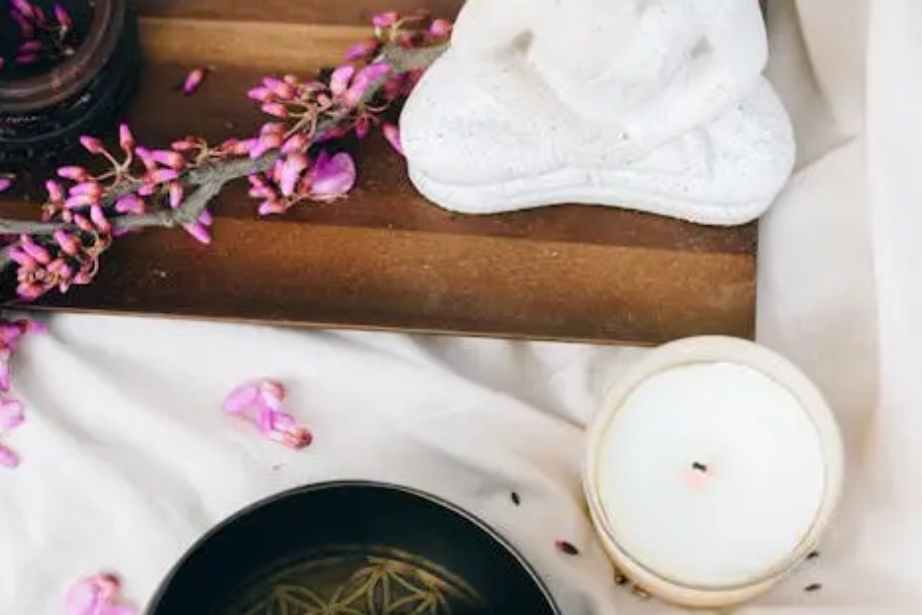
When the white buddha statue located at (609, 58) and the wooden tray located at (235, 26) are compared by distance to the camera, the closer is the white buddha statue.
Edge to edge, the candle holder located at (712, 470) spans 8.0 cm.
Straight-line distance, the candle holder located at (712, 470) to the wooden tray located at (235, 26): 20.7 cm.
